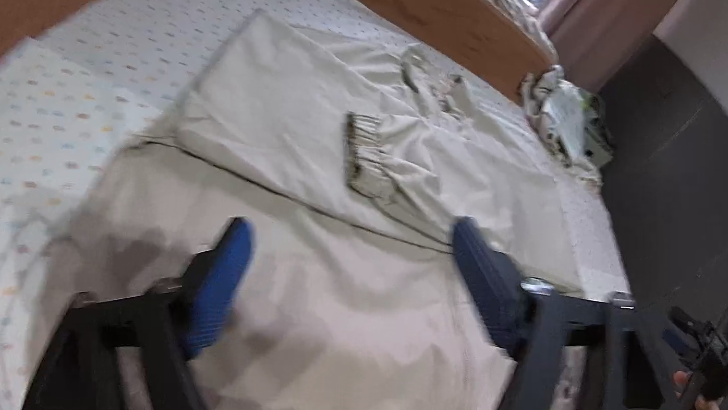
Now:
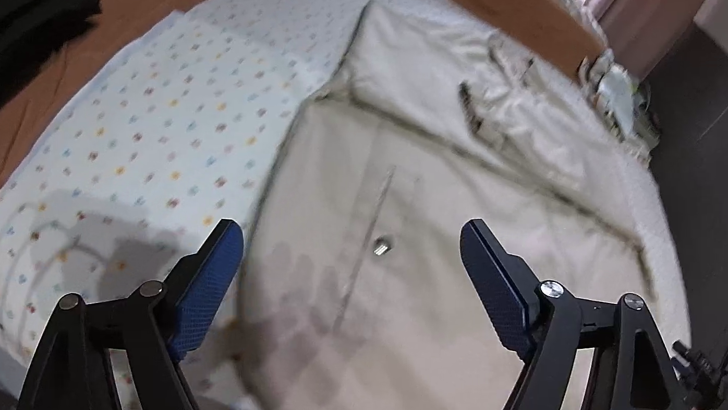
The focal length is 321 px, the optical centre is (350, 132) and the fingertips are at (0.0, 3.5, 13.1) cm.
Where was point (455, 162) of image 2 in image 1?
[308, 227]
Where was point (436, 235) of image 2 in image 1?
[253, 335]
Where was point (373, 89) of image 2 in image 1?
[201, 133]
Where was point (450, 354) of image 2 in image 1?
out of view
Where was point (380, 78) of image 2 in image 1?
[222, 115]
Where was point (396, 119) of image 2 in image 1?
[231, 171]
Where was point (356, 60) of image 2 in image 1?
[195, 93]
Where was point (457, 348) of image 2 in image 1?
out of view
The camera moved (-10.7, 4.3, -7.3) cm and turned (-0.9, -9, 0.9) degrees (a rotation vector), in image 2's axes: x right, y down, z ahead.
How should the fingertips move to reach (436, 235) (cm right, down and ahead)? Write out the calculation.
Same point in image 1: (253, 335)
Lens distortion: too large to triangulate
Estimated depth ≈ 24.8 cm
Right of the camera ≈ 7.1 cm
Down from the camera ≈ 8.5 cm
From the fingertips = (right, down, depth) − fingertips = (7.1, 8.5, 24.8) − (0.0, 3.5, 13.1) = (7.1, 5.0, 11.7) cm
Is that point where the fingertips would close? no
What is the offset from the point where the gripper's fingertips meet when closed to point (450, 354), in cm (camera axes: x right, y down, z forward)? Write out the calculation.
Same point in image 1: out of view, so can't triangulate
Estimated depth ≈ 18.1 cm
Right of the camera ≈ 7.1 cm
Down from the camera ≈ 15.8 cm
From the fingertips = (right, down, depth) − fingertips = (7.1, 15.8, 18.1) − (0.0, 3.5, 13.1) = (7.1, 12.3, 5.0) cm
Is that point where the fingertips would close? no
